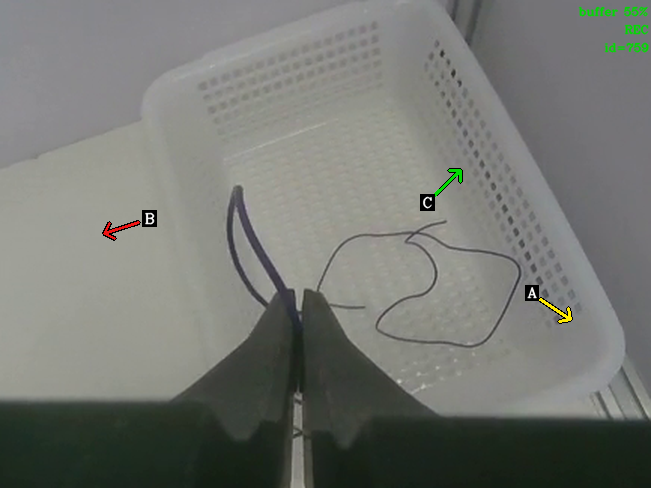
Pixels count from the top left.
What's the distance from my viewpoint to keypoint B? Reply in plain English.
Its depth is about 55.7cm.
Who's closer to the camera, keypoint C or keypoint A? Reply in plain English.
Keypoint A is closer to the camera.
